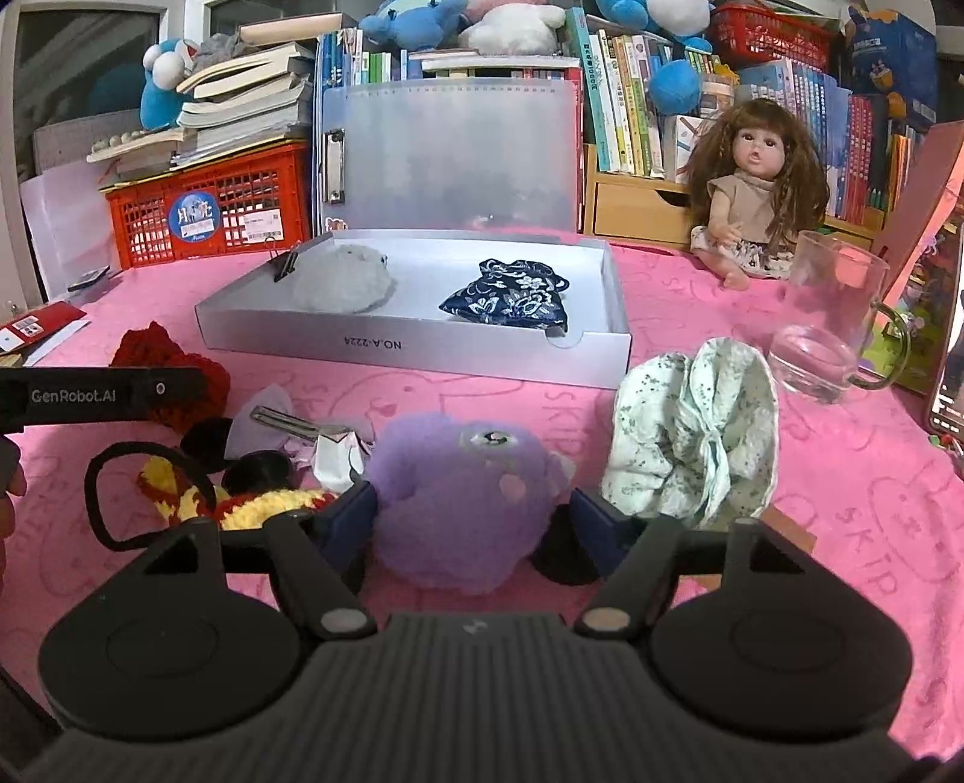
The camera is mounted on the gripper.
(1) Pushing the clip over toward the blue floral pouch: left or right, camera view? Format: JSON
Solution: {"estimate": "right"}
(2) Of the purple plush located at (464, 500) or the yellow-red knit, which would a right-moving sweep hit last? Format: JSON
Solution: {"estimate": "the purple plush"}
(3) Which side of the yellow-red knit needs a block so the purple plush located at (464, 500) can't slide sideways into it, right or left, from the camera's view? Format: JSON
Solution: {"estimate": "right"}
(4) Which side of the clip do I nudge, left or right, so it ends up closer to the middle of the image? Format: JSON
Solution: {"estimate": "left"}
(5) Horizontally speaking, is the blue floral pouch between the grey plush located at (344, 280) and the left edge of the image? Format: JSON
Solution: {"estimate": "no"}
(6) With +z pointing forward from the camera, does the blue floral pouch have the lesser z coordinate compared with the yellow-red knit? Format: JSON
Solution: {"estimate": "no"}
